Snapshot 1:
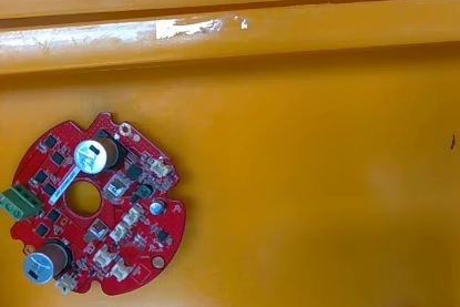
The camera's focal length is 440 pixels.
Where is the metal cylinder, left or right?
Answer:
left
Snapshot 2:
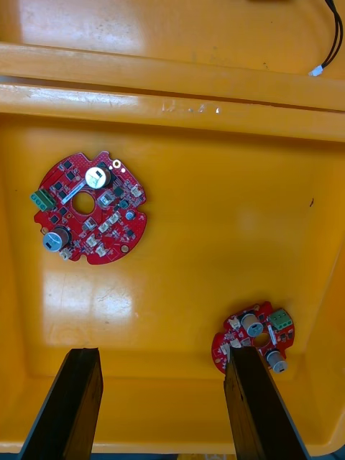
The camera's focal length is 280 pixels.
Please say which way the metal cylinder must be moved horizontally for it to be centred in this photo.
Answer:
left
